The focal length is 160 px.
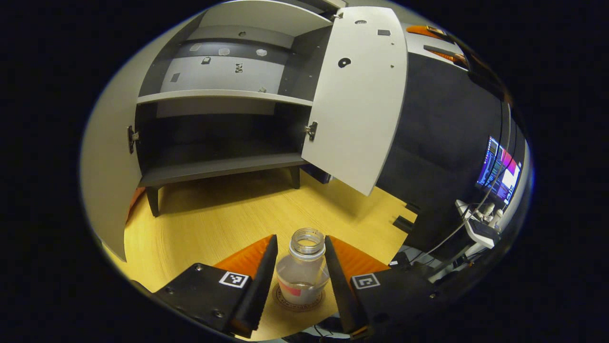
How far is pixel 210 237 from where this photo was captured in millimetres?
250

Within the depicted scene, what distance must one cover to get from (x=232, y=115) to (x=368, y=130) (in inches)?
18.34

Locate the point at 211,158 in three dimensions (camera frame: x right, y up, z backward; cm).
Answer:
(-23.4, 4.4, -33.3)

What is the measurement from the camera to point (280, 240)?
0.290 m

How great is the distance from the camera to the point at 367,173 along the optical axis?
290 millimetres

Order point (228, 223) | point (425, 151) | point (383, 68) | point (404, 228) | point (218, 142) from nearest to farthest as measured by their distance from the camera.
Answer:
point (383, 68)
point (228, 223)
point (404, 228)
point (218, 142)
point (425, 151)

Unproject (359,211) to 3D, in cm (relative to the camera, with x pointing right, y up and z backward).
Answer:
(16.9, -13.0, -43.0)

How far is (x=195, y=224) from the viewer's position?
0.266 metres

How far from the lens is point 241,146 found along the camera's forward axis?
0.449 metres

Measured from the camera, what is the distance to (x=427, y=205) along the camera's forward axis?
30.53 inches

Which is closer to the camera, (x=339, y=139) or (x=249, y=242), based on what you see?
(x=249, y=242)

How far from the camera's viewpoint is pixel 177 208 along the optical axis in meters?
0.286

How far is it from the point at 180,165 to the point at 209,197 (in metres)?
0.135

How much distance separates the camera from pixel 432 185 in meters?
0.742

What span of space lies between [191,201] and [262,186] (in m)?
0.227

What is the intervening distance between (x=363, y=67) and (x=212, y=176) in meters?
0.430

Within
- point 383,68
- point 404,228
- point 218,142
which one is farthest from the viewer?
point 218,142

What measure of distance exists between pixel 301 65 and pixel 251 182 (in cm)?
50.5

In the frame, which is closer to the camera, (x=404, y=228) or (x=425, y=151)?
(x=404, y=228)

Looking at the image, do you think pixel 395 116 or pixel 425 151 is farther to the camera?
pixel 425 151

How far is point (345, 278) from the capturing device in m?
0.071

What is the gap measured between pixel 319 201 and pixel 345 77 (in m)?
0.391

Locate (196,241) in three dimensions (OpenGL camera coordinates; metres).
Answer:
(-0.221, -0.159, -0.226)
